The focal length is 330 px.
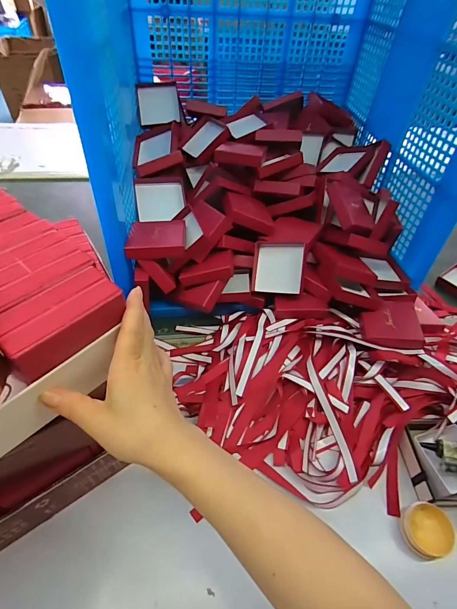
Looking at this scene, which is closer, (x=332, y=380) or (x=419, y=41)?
(x=332, y=380)

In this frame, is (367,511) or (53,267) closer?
(53,267)

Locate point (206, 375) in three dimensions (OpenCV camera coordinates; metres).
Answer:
(-0.034, 0.109, 0.513)

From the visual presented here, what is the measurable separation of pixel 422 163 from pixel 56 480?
0.705 metres

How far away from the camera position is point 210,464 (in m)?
0.240

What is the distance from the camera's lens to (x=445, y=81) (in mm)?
508

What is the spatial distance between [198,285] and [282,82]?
57.9cm

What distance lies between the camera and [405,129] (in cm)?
60.0

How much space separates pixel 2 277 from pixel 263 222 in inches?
17.00

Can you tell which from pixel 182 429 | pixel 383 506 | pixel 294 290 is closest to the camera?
pixel 182 429

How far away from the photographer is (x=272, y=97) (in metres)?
0.818

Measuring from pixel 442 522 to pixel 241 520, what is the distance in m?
0.321

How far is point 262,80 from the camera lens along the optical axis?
793 millimetres

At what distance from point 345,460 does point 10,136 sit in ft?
4.600

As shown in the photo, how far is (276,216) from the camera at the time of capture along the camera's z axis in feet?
2.095

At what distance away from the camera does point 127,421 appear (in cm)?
24.6

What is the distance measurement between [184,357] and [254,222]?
264 mm

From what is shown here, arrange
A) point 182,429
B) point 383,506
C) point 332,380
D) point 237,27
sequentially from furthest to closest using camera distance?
point 237,27 > point 332,380 > point 383,506 > point 182,429

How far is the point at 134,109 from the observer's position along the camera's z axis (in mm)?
710

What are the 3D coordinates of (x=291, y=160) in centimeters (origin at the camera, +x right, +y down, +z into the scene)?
(11.8, -27.0, 62.2)

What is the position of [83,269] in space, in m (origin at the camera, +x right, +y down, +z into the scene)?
(-0.123, -0.030, 0.281)

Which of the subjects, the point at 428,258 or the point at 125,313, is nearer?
the point at 125,313

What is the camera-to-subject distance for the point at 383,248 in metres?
0.609
